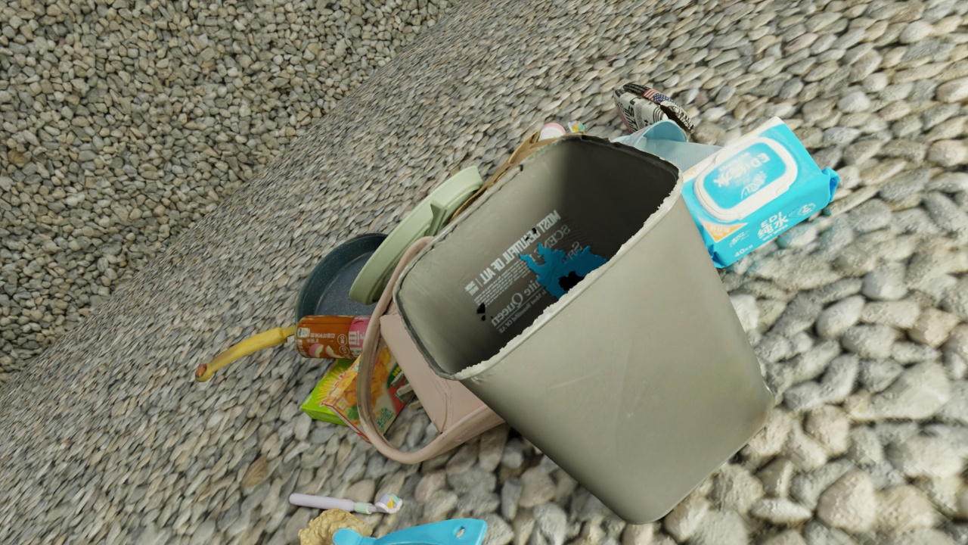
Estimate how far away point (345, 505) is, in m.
0.735
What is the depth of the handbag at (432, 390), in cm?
71.4
